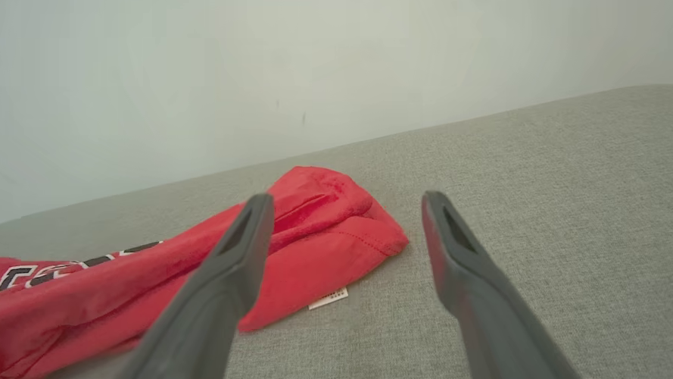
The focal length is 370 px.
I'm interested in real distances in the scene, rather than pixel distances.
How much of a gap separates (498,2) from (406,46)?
0.138 metres

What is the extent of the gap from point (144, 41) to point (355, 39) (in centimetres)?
32.0

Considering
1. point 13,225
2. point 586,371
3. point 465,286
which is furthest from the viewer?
point 13,225

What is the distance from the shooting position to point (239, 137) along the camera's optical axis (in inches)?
24.95

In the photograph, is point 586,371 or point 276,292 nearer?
point 586,371

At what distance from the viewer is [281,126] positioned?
0.616m

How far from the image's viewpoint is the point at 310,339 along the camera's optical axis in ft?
0.703

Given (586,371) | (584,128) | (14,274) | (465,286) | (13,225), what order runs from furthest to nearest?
(13,225)
(584,128)
(14,274)
(586,371)
(465,286)

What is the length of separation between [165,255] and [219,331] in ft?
0.629

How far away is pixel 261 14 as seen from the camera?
0.541 meters

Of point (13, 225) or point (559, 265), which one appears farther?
point (13, 225)

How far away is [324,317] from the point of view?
224 mm

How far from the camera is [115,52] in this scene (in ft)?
1.928

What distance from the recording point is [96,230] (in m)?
0.416

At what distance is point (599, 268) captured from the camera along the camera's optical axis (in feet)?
0.648

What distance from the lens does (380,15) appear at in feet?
1.719

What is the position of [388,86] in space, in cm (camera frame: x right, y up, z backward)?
(8.1, 16.0, -56.8)

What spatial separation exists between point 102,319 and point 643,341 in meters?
0.300

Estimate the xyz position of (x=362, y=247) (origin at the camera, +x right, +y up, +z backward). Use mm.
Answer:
(17, -37, -233)

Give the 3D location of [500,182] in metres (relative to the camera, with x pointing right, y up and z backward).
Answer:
(0.132, 0.006, -0.288)

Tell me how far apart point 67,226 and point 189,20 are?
0.327m

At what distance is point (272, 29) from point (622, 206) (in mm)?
491

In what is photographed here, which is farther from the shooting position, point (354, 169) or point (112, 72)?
point (112, 72)
